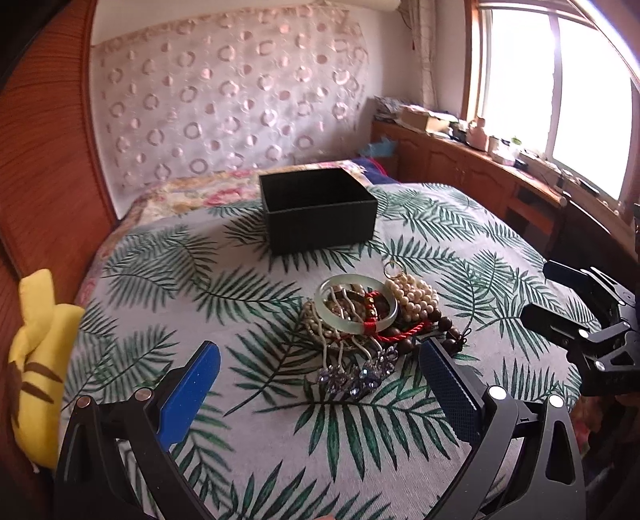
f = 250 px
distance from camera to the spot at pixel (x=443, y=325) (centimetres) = 19.8
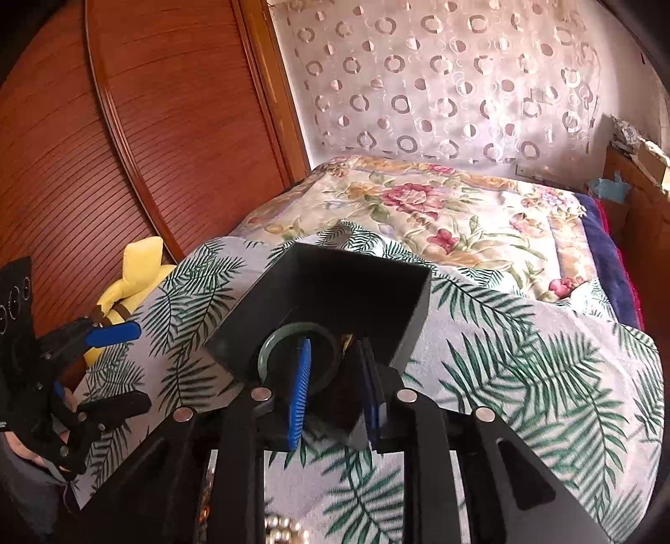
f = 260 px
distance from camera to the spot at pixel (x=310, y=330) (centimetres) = 22.0
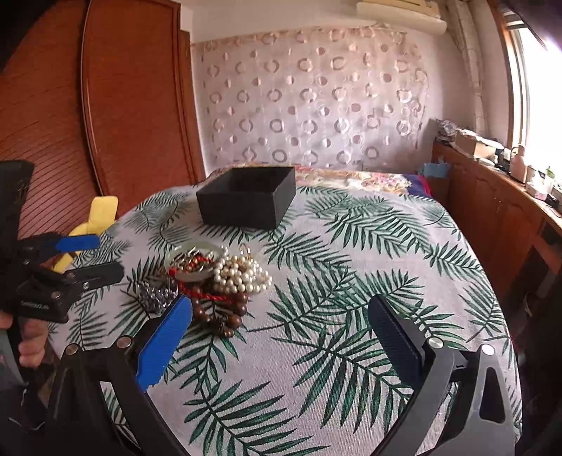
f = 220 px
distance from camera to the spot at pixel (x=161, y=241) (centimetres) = 31.1
